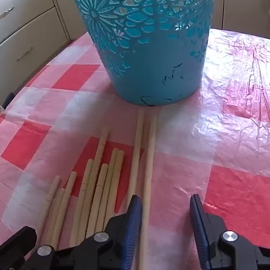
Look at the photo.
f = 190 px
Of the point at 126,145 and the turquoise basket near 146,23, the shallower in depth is the turquoise basket near 146,23.
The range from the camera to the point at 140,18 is 4.4 inches.
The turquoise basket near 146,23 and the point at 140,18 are 0.2 inches apart.
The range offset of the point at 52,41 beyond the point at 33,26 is 8.3 inches.
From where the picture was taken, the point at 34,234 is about 4.4 inches away.
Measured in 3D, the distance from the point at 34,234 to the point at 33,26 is 53.8 inches.
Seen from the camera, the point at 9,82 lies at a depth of 39.7 inches.
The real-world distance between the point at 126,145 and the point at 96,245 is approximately 3.9 inches.
